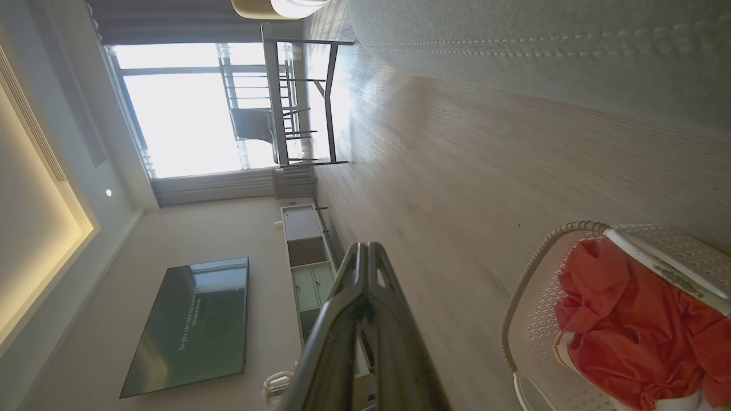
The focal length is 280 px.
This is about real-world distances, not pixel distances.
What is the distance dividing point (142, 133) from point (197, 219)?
1.21 m

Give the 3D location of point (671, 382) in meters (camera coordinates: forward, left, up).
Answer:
(0.304, -0.354, -0.207)

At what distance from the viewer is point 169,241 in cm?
307.1

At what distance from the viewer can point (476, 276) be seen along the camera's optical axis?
759 millimetres

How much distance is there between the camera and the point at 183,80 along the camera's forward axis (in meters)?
3.20

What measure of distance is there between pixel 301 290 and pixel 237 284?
895 mm

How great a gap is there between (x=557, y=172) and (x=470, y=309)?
1.560 feet

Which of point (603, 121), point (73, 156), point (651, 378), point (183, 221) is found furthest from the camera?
point (183, 221)

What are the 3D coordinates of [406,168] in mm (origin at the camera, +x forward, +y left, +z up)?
(1097, -162, 137)

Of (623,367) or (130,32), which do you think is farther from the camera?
(130,32)

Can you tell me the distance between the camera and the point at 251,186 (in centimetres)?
368.7

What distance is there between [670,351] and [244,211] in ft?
12.32

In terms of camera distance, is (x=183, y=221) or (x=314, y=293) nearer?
(x=314, y=293)

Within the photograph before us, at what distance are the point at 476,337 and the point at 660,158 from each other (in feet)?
2.06

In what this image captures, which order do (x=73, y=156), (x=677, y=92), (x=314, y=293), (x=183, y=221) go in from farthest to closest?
(x=183, y=221), (x=73, y=156), (x=314, y=293), (x=677, y=92)

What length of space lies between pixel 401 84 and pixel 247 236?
268.6cm

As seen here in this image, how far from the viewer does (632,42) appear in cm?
11.9

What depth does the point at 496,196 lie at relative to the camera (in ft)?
2.13

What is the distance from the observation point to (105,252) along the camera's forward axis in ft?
9.39

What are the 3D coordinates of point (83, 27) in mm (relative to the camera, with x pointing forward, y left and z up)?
(2558, 2706, 1693)

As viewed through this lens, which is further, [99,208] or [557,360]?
[99,208]

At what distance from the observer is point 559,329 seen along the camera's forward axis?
0.44 m

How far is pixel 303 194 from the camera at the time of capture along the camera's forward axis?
368.9 centimetres
